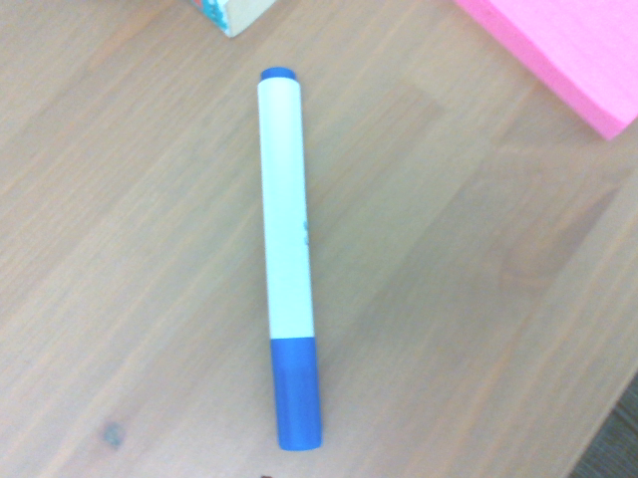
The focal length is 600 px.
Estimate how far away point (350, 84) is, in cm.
23.3
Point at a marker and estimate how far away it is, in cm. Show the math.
Pixel: (286, 259)
Edge pixels: (276, 67), (300, 450)
Apparent size = √((300 − 276)² + (450 − 67)²) = 384 px
Real size ≈ 13.2 cm
Distance from the camera = focal length × real size ÷ apparent size = 600 × 13.2 ÷ 384 = 20.6 cm
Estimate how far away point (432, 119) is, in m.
0.232
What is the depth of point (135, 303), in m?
0.214
